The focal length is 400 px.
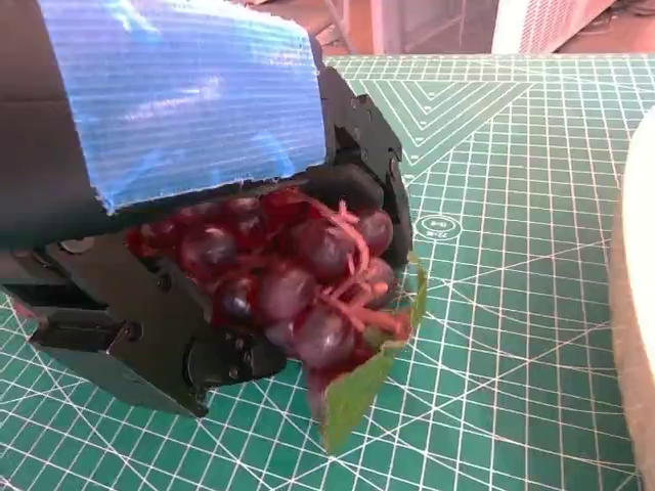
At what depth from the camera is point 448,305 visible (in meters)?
0.152

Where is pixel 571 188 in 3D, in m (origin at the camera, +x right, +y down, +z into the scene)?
(0.114, -0.028, 0.185)

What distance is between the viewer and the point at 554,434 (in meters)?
0.118

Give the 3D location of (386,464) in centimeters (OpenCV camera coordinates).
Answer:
(1.8, 6.4, 11.8)

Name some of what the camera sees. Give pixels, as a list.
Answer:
- grapes (298, 277)

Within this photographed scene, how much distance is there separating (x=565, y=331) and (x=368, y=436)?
0.077 metres

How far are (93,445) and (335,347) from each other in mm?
92

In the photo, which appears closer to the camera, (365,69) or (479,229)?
(479,229)

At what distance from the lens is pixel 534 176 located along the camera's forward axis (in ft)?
0.635

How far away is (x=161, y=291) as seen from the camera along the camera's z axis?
0.081 m

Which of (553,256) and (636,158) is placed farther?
(553,256)

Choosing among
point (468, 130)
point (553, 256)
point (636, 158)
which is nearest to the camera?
point (636, 158)

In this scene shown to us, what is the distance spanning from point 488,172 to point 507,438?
0.420 feet

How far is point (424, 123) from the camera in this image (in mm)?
237

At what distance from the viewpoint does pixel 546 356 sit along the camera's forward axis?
0.134 metres

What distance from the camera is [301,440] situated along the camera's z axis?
12.6 centimetres

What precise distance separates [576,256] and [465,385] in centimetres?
7.5

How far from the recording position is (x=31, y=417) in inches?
5.63
